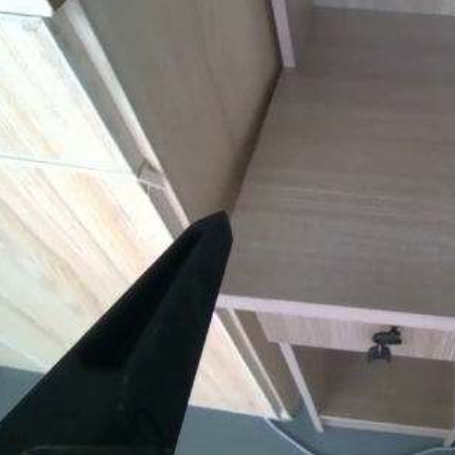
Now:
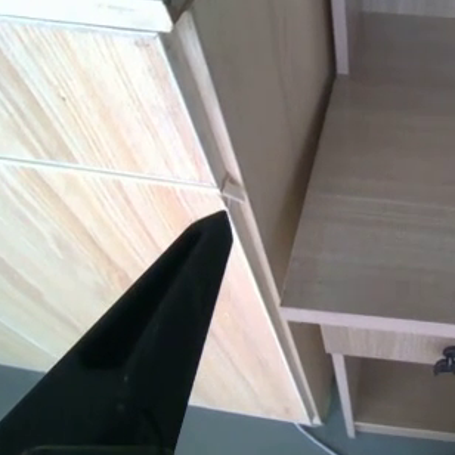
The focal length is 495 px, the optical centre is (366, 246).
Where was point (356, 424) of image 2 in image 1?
[322, 418]
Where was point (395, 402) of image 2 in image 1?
[361, 396]
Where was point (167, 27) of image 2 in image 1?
[47, 11]
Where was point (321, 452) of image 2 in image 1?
[291, 447]
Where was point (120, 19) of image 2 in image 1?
[3, 4]
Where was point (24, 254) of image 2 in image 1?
out of view
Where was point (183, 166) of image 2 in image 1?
[97, 152]
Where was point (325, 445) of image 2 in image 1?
[294, 439]
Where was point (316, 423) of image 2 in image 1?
[285, 417]
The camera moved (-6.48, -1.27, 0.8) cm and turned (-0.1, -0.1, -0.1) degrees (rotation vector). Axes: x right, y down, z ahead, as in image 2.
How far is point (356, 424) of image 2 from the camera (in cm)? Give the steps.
Same point in image 1: (322, 418)
Lens distortion: small
Corrected for the turn = (322, 418) rotated by (0.1, 0.1, 0.1) degrees = (323, 417)
Shift in x = 323 - 356 = -33 px
Pixels from centre = 323 - 366 = -43 px
Depth = (focal length × move right - pixels from centre × move ahead) / shift = (495 × (-6.48) - (-43) × 0.8) / (-33) = (-3207.6 - (-34.4)) / (-33) = -3173.2 / (-33) = 96.2 cm
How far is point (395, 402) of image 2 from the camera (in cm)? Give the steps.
Same point in image 1: (361, 396)
Lens distortion: small
Corrected for the turn = (361, 396) rotated by (0.1, 0.1, 0.1) degrees = (362, 395)
Shift in x = 362 - 395 = -33 px
Pixels from centre = 362 - 366 = -4 px
Depth = (focal length × move right - pixels from centre × move ahead) / shift = (495 × (-6.48) - (-4) × 0.8) / (-33) = (-3207.6 - (-3.2)) / (-33) = -3204.4 / (-33) = 97.1 cm
